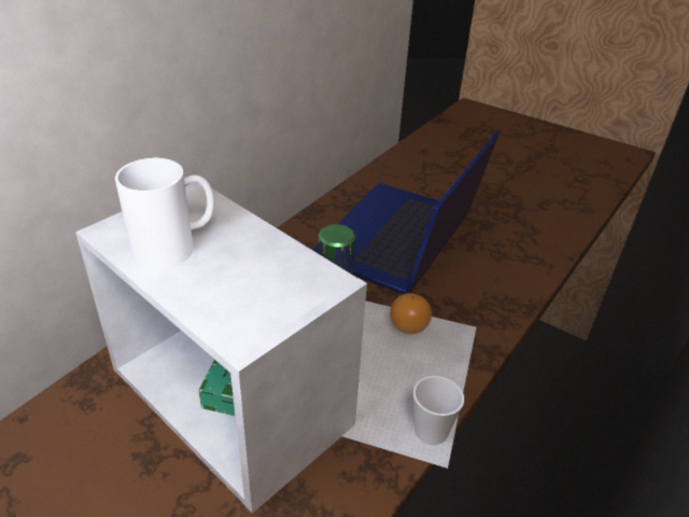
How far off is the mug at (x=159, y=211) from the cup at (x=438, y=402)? ~0.49 m
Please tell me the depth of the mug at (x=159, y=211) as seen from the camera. ~0.72 m
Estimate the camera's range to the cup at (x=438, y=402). ~0.93 m
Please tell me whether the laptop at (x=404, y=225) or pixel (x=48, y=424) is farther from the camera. the laptop at (x=404, y=225)
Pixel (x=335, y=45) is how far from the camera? ~1.62 m
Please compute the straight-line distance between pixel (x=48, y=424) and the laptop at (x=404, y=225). ~0.78 m
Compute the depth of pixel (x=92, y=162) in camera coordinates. ~1.12 m
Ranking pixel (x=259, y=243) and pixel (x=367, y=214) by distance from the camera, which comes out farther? pixel (x=367, y=214)
